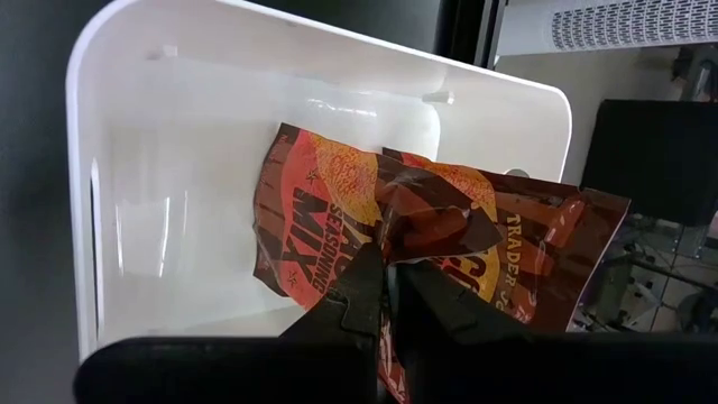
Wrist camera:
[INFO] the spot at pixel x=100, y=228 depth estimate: 0.143 m
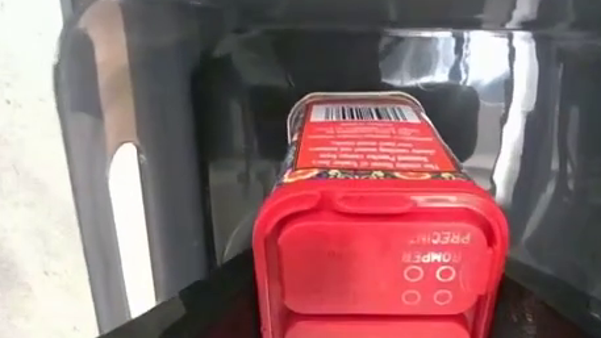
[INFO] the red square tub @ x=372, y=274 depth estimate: 0.075 m
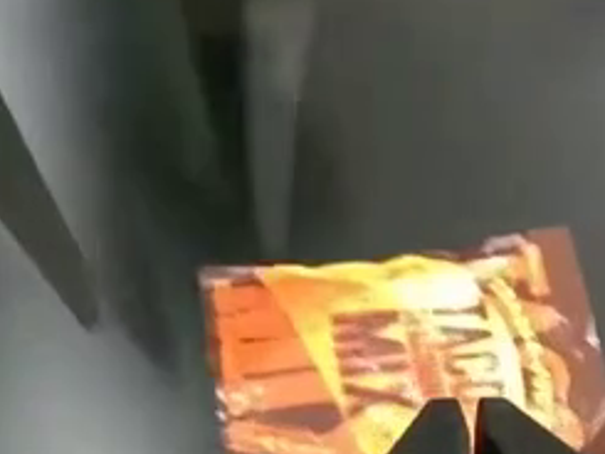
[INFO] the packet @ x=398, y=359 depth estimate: 0.245 m
